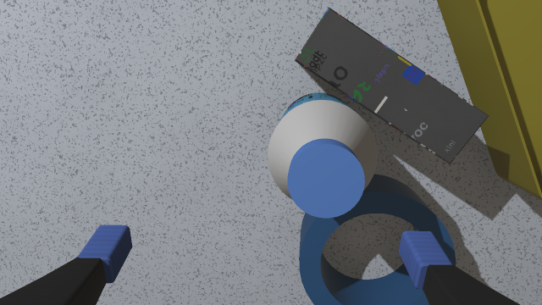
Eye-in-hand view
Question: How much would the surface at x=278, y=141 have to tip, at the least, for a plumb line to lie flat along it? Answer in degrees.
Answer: 26 deg.

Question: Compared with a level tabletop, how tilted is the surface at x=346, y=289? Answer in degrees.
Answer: 90 deg.

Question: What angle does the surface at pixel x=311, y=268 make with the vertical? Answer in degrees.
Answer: 90 deg.

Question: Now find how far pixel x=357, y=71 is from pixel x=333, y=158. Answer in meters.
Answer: 0.088m.

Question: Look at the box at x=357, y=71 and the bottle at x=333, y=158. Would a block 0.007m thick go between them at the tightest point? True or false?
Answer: False.

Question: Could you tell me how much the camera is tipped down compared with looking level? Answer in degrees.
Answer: 77 deg.

